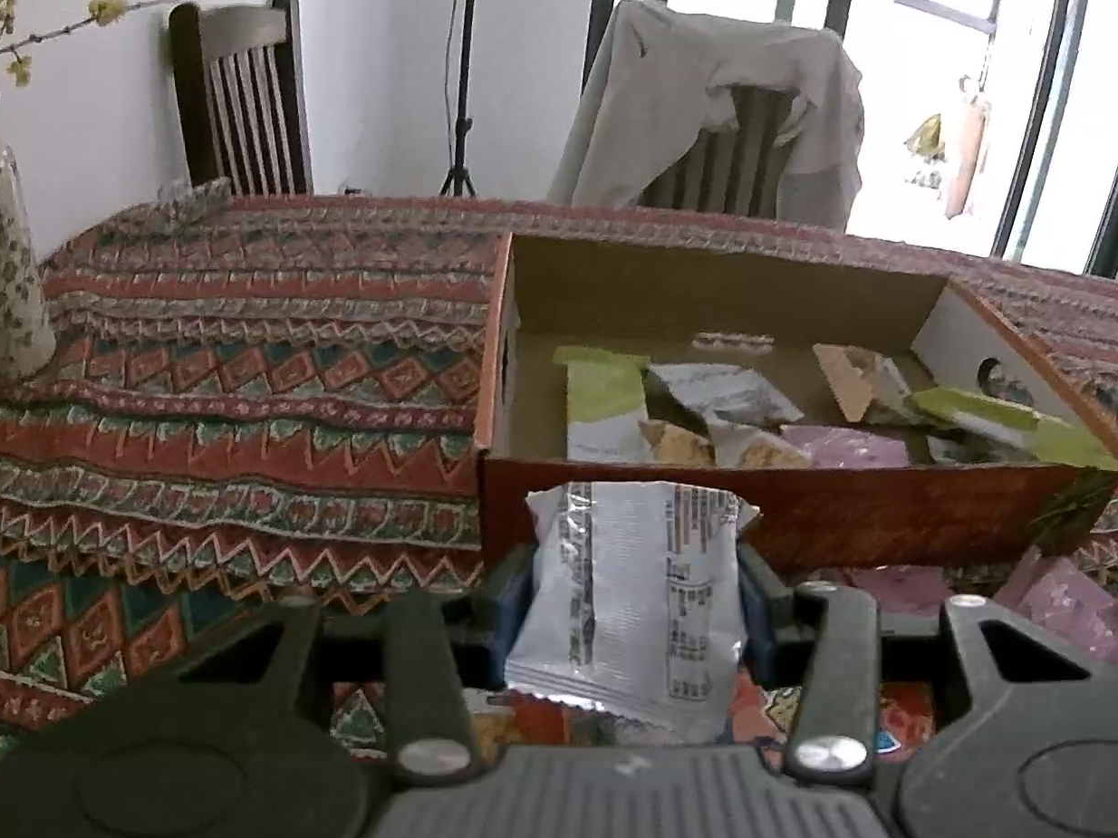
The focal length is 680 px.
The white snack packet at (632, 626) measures 3.8 centimeters across.
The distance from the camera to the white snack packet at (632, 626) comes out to 11.7 centimeters.
